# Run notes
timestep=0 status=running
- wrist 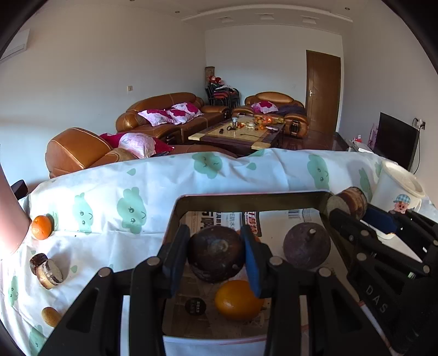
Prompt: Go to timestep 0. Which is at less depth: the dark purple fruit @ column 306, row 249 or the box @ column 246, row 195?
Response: The dark purple fruit is closer.

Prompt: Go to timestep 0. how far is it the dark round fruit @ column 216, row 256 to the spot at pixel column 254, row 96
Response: About 4.07 m apart.

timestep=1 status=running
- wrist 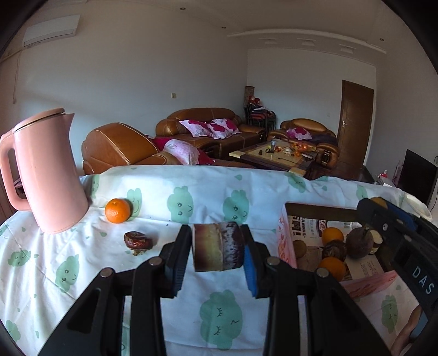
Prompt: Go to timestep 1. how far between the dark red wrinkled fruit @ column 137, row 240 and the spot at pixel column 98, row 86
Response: Best guess: 2.34 m.

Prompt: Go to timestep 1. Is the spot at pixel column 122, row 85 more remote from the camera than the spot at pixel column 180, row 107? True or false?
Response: false

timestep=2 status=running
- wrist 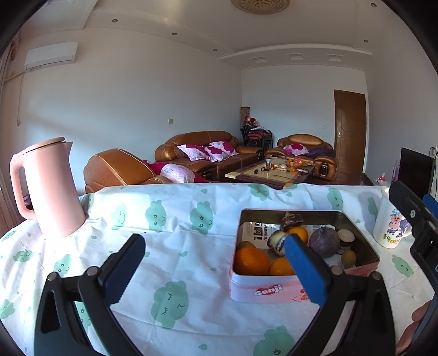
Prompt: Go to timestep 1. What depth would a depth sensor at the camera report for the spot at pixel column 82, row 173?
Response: Its depth is about 1.73 m.

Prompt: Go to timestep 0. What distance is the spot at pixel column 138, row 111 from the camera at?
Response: 2.16 m from the camera.

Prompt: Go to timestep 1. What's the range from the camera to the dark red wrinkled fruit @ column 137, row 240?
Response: 0.19 m.

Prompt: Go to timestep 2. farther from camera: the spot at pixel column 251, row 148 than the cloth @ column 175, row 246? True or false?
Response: true

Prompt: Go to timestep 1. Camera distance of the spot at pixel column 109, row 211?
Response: Depth: 0.24 m.

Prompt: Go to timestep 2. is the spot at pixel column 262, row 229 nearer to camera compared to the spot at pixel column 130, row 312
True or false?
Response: false

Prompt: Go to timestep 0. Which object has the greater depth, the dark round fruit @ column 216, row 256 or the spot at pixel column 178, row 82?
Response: It would be the spot at pixel column 178, row 82.

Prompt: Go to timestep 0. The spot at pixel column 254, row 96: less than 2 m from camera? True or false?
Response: false

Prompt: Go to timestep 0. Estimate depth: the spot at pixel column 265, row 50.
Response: Roughly 2.95 m.

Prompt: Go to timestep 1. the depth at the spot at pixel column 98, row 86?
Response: Maybe 1.48 m.

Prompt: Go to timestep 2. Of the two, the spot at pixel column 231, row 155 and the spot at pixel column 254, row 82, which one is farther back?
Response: That would be the spot at pixel column 254, row 82.

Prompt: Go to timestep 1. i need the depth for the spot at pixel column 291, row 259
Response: 0.15 m, roughly.

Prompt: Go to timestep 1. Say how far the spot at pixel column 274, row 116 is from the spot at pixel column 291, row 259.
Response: 4.42 m

